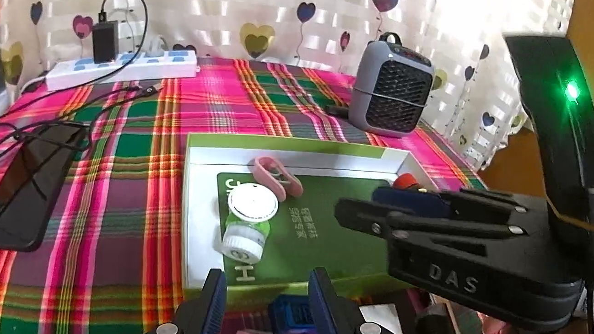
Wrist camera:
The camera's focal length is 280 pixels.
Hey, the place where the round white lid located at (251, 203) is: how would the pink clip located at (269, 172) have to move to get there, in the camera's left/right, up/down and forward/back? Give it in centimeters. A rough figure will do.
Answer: left by 1, down by 3 and back by 6
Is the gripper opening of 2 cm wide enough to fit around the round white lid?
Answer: No.
